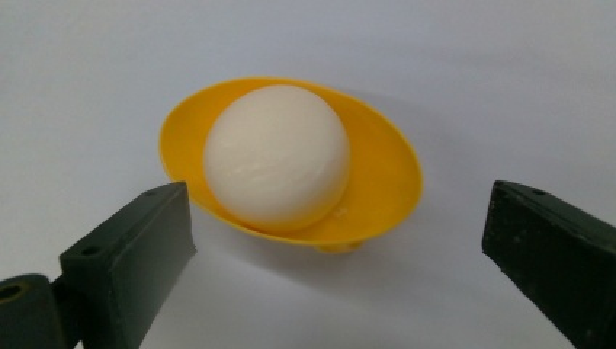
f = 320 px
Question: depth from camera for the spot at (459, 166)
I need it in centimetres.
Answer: 17.9 centimetres

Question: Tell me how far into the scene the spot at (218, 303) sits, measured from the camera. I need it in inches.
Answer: 7.0 inches

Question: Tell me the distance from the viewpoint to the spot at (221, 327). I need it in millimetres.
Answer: 172 millimetres

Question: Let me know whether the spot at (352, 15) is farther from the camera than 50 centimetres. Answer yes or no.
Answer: no

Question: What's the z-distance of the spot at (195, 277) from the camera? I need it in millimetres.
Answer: 185 millimetres

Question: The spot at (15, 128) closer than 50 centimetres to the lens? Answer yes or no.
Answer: yes

